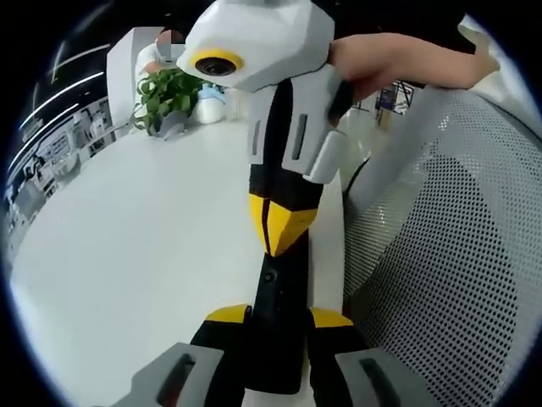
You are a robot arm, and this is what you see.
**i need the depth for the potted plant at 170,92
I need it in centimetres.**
about 40.4 cm

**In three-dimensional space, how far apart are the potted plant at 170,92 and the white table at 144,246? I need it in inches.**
about 21.8 in

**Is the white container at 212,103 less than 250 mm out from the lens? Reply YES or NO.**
NO

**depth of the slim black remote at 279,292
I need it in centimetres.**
about 11.5 cm

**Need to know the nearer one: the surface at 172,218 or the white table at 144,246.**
the white table at 144,246

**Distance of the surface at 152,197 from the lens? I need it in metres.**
about 0.223 m

